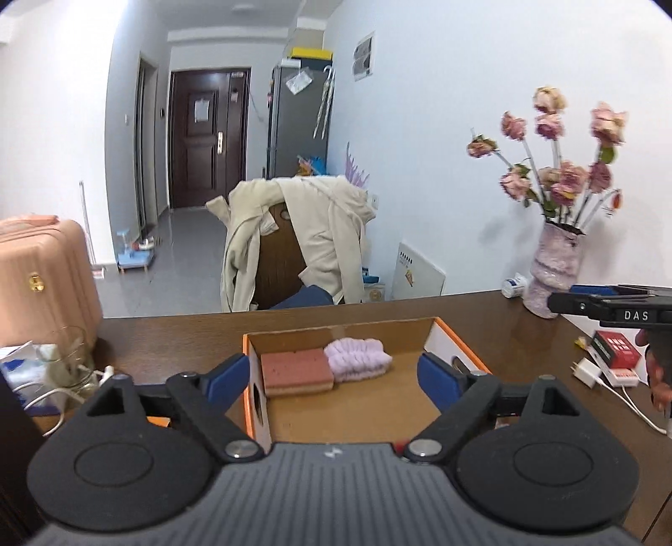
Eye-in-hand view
- Point to a cardboard box, then give the depth in centimeters. (Use 'skip' if it's out of view.)
- 456,343, 47 centimeters
- reddish sponge visible?
- Yes.
- the depth at the wooden table at 503,335? Round it. (Use 'skip' if it's out of view.)
- Approximately 61 centimeters.
